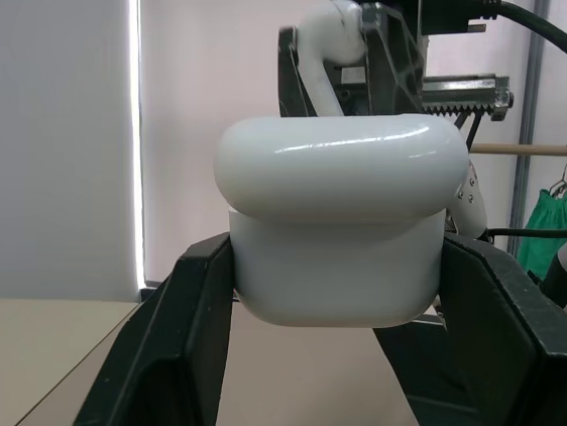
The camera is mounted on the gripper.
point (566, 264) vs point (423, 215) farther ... point (566, 264)
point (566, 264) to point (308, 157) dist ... 325 mm
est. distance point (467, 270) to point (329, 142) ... 39 mm
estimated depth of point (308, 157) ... 74 mm
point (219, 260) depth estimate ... 86 mm
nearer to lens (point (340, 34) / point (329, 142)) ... point (329, 142)
